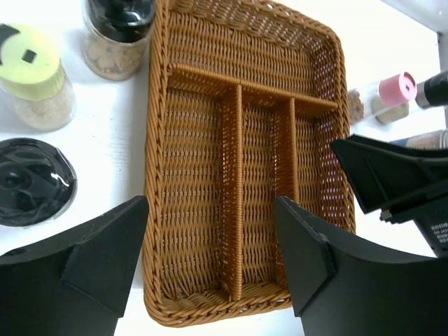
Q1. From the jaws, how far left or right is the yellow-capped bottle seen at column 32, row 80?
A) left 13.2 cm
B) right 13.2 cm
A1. A

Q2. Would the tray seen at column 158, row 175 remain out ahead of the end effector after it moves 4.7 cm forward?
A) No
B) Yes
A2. B

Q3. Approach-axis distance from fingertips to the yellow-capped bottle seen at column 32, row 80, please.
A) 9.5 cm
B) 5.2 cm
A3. A

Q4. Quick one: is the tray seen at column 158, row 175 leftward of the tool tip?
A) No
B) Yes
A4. B

